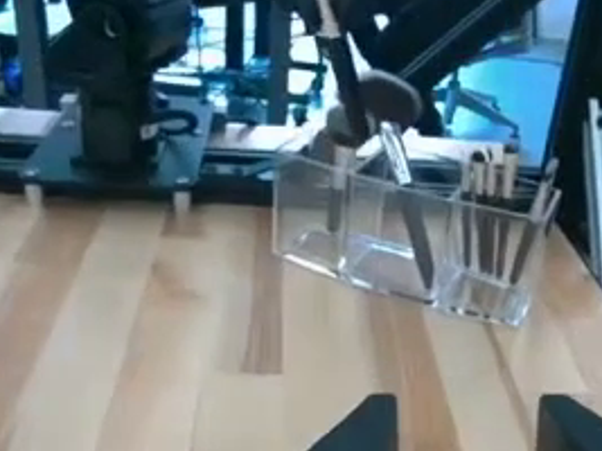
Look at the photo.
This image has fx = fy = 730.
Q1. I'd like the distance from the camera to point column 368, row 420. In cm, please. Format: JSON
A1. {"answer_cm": 9.3}

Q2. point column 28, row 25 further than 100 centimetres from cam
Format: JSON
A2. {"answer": true}

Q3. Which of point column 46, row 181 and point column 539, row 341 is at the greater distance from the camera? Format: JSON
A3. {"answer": "point column 46, row 181"}

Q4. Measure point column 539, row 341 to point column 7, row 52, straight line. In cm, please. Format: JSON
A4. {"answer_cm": 238.7}

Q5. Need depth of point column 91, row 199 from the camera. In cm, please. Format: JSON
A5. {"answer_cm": 60.1}

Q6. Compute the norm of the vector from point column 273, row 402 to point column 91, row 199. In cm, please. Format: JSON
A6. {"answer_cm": 28.2}

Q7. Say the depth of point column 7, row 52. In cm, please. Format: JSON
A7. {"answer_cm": 250.4}

